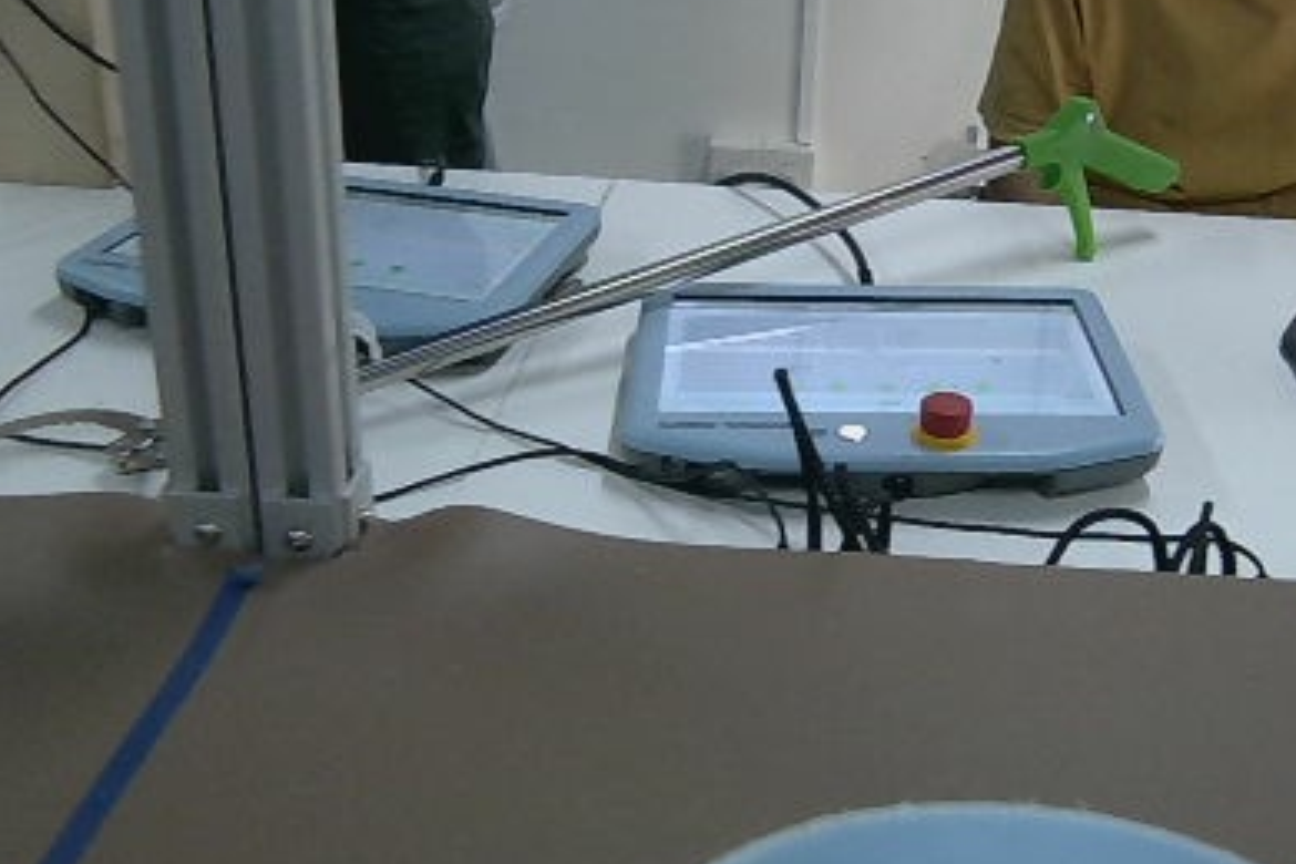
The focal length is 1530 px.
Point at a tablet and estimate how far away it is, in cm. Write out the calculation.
Position in the image: (932, 390)
Opposite edges: (619, 392), (1141, 392)
Size in pixels = 1141 − 619 = 522 px
Physical size ≈ 31.0 cm
Depth = focal length × physical size / size in pixels = 1530 × 31.0 / 522 = 90.9 cm
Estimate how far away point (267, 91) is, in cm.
53.3
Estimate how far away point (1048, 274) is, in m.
1.10
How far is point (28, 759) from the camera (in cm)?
48.4
